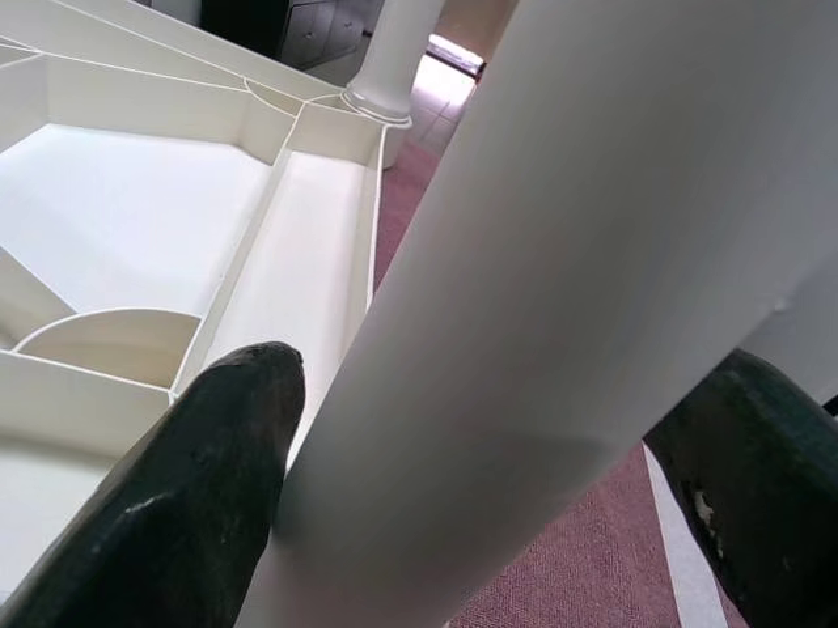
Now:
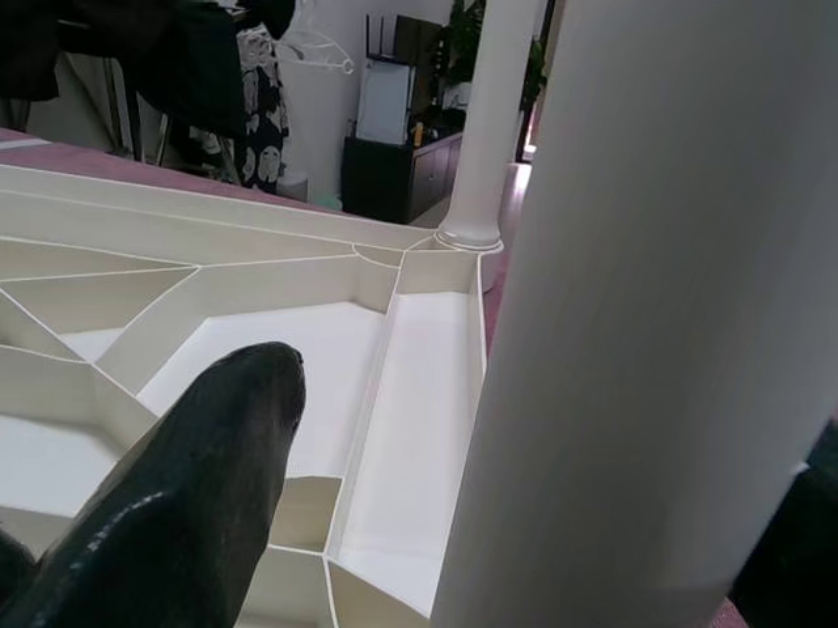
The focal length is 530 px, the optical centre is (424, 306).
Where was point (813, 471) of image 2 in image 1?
on the gripper
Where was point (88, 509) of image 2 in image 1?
on the gripper
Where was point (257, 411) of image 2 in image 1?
on the gripper
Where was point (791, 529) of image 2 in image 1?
on the gripper
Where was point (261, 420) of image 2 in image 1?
on the gripper
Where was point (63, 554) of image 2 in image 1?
on the gripper
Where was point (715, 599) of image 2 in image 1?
on the gripper
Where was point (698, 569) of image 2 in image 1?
on the gripper
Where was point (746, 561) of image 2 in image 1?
on the gripper
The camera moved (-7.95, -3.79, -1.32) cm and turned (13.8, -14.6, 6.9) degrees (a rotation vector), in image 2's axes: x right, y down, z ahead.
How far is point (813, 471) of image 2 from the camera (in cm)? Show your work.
In image 1: it moves with the camera, so can't triangulate
Depth by eye ≈ 6.3 cm
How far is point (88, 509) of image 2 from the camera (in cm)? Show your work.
In image 1: it moves with the camera, so can't triangulate
Depth by eye ≈ 5.7 cm
